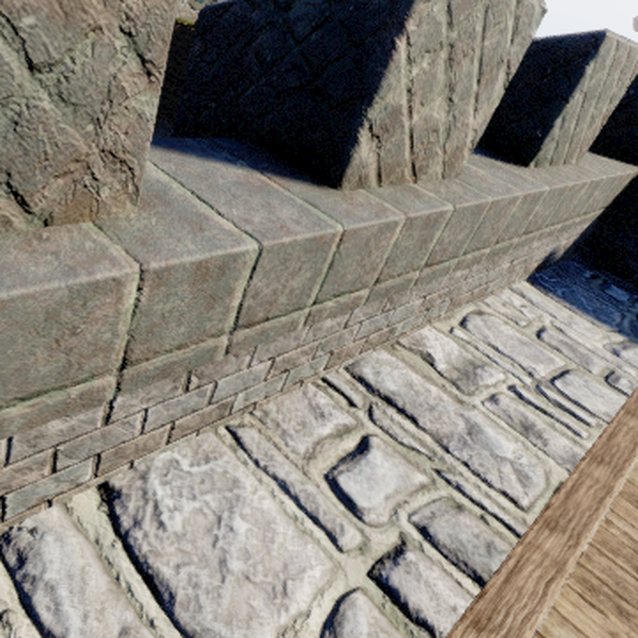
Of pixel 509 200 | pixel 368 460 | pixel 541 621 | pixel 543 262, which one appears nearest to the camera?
pixel 541 621

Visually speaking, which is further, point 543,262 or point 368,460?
point 543,262

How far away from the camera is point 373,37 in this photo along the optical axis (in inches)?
97.8

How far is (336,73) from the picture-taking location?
103 inches

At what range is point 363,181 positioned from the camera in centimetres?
288

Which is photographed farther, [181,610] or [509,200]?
[509,200]

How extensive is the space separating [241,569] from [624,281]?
20.0 feet

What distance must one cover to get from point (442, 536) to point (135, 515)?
1379 millimetres

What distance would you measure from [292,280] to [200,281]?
21.7 inches

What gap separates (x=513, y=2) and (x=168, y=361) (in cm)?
244

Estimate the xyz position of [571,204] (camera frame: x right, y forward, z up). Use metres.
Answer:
(2.09, 5.26, 0.96)

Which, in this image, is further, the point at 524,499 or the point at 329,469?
the point at 524,499

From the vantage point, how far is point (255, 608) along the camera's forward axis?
6.46ft

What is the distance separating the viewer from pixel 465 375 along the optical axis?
3887mm

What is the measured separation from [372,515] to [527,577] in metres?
0.70

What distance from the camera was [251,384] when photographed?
2.64 m

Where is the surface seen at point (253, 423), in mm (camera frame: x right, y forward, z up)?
(-335, 2748, -517)

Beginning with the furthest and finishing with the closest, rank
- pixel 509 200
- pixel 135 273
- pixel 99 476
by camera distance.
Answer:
pixel 509 200 → pixel 99 476 → pixel 135 273

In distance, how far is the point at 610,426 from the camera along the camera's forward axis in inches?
155

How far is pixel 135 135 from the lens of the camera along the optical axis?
1662 mm

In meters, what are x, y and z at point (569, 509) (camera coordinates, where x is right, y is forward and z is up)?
(1.24, 3.07, -0.97)

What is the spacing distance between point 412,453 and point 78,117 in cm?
228

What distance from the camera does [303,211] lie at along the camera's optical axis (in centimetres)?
241
